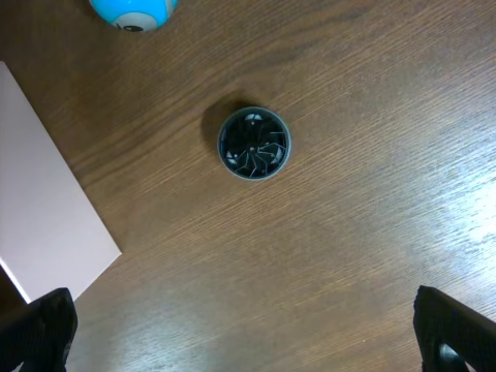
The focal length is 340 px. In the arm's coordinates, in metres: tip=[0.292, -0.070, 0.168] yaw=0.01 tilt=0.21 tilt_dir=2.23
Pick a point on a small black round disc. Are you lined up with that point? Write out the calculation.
Small black round disc: at (254, 143)
Going straight down, the gripper lands at: (264, 178)
Gap right in the image ≈ -0.008 m
Gap up in the image ≈ 0.025 m
Image right, in the arm's axes = (cos(yaw), sin(yaw)) = (cos(0.01), sin(0.01)) = (1.000, 0.010)
Image up, in the arm's axes = (-sin(yaw), cos(yaw)) = (-0.010, 1.000)
Move = gap right × image right + gap up × image up = -0.008 × (1.000, 0.010) + 0.025 × (-0.010, 1.000) = (-0.008, 0.025) m
Goal = tip + move = (0.292, -0.070) + (-0.008, 0.025) = (0.284, -0.045) m
Distance to move = √((-0.008)² + 0.025²) = 0.026 m
Lined up (within 0.02 m)? 0.026 ≥ 0.02, so no
